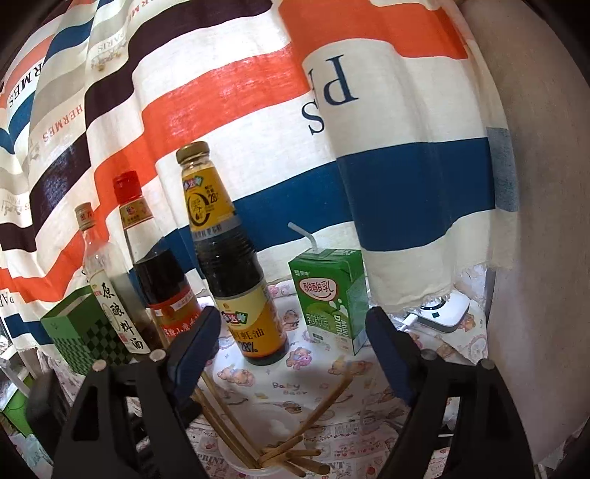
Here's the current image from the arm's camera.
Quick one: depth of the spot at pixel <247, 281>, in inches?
8.1in or so.
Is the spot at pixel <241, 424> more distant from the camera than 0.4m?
no
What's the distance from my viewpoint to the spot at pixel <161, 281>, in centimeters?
Somewhere near 22.5cm.
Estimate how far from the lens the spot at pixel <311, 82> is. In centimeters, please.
Close to 12.2cm.
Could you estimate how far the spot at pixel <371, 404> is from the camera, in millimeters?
It's about 203mm away.
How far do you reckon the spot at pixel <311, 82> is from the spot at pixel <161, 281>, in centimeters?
I get 24.5cm.
